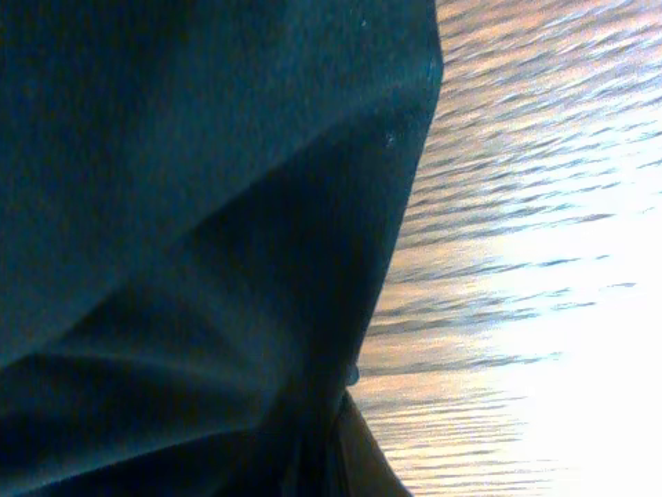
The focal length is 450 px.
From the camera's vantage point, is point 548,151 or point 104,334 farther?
point 104,334

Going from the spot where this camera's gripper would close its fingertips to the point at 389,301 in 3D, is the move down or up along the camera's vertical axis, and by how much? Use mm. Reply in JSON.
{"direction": "up", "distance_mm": 24}

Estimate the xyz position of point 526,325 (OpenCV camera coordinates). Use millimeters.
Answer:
(37, 14, 86)

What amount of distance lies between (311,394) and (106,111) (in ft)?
0.231

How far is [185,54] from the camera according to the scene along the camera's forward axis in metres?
0.076

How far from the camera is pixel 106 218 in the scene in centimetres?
8.9

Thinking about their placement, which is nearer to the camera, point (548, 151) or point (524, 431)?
point (548, 151)

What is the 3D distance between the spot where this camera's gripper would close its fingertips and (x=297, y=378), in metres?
0.007

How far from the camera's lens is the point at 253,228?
87mm

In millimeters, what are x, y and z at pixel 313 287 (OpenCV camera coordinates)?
(-4, 8, 90)

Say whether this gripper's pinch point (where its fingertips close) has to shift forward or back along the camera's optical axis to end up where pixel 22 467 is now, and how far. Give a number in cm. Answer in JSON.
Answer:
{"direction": "forward", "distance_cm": 2.5}

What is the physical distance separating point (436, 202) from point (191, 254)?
0.049 metres

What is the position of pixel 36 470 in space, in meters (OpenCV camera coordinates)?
(-0.081, 0.061, 0.119)

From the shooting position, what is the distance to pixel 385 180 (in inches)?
3.14

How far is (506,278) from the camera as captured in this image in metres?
0.083

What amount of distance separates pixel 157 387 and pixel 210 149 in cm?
5.9

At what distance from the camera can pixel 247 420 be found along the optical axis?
104 millimetres

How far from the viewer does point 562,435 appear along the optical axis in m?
0.094

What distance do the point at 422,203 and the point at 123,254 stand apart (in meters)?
0.061

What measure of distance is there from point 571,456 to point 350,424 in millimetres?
55

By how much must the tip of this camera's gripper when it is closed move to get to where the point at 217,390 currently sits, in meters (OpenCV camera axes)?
(-0.022, -0.002, 0.007)

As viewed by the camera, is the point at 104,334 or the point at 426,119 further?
the point at 104,334

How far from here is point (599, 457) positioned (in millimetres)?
95

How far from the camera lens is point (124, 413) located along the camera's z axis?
109 mm

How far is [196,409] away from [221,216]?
50 mm
